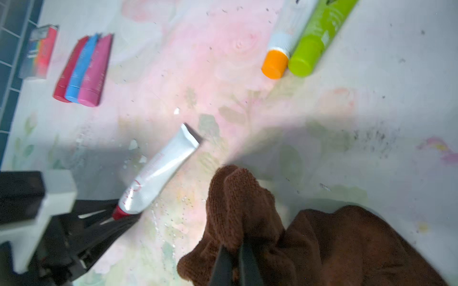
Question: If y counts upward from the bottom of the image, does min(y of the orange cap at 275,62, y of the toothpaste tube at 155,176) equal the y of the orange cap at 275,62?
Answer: no

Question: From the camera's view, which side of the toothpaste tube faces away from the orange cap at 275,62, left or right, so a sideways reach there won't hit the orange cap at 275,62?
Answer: left

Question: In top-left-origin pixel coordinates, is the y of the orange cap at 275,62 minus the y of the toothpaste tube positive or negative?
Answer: negative

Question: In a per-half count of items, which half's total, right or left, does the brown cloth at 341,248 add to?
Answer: right

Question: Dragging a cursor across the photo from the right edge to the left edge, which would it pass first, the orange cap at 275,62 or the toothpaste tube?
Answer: the orange cap

